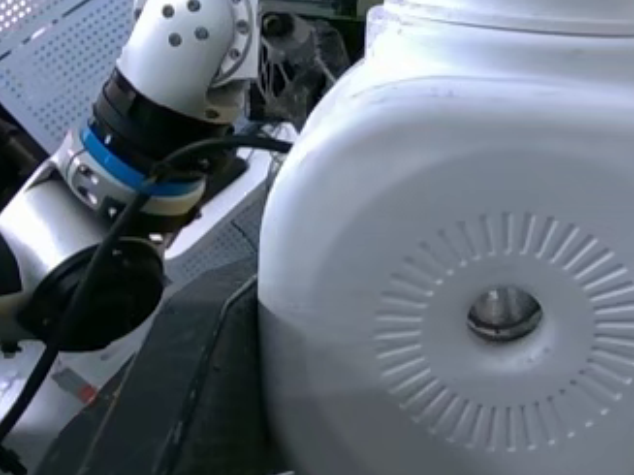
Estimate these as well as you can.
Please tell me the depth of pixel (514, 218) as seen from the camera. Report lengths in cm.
about 7.7 centimetres
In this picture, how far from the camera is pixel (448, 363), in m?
about 0.084 metres
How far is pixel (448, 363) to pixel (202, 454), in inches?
about 1.1 inches
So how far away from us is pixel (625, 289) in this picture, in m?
about 0.078 metres
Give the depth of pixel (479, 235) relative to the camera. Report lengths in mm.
about 79 millimetres
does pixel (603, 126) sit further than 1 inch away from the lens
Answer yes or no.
yes
